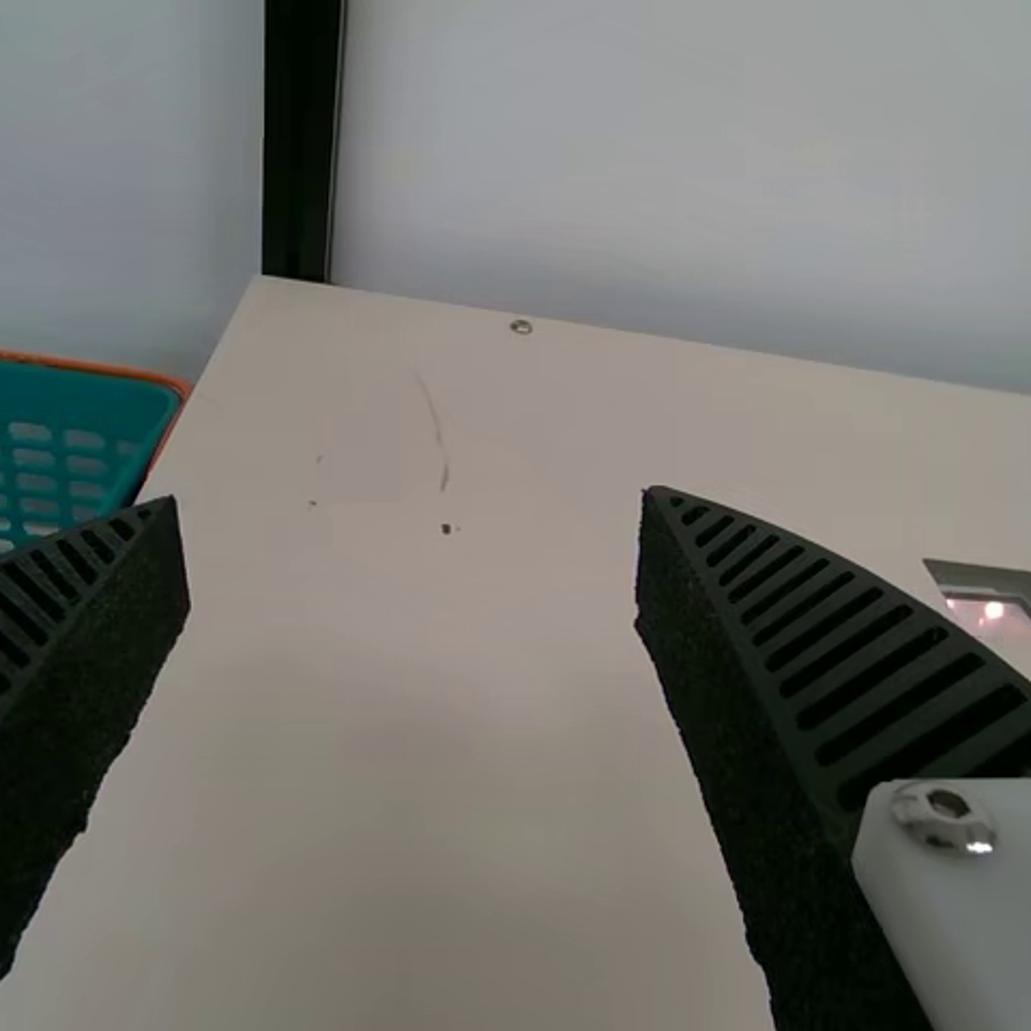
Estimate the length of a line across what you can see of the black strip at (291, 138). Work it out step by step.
Actual span: about 4.0 cm
Endpoints: (265, 137), (336, 141)
Apparent span = sqrt((336 - 265)^2 + (141 - 137)^2) = 71 px
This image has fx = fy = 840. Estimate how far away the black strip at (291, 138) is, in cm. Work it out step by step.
Depth = focal length * actual span / apparent span = 840 * 4.0 / 71 = 47.3 cm
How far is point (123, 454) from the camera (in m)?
0.509
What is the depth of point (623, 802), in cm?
27.0
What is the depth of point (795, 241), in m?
0.549
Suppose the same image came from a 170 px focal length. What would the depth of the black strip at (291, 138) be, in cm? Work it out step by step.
Depth = focal length * actual span / apparent span = 170 * 4.0 / 71 = 9.6 cm
